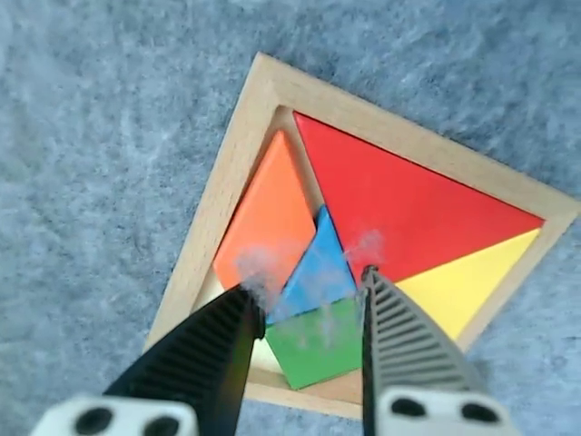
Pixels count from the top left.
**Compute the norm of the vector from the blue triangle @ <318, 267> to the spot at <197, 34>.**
Approx. 78 mm

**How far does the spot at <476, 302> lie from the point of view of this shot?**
Approx. 152 mm

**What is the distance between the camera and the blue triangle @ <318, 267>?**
Approx. 135 mm

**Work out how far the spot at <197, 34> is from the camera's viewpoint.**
Approx. 109 mm

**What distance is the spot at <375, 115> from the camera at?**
Approx. 115 mm

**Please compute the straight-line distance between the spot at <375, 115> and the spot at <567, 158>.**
Approx. 75 mm

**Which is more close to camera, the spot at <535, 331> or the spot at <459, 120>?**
The spot at <459, 120>

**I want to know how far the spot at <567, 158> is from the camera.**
Approx. 139 mm

